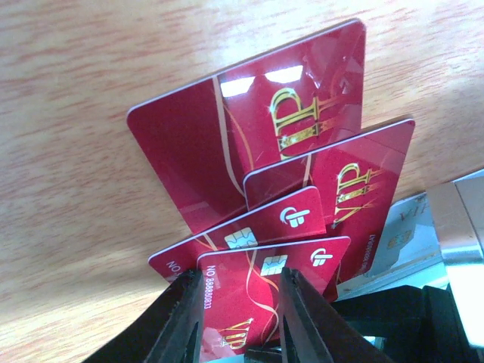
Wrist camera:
Operator: Given the wrist camera frame, should the end effector be moved up or down to point directly at the red VIP card near 288,102?
Robot: up
Operator: For alignment with the red VIP card near 288,102, is a rightward move of the end effector required? (yes/no)
Robot: yes
Operator: The red VIP card near 288,102 is how far from the camera (millimetres)?
Robot: 67
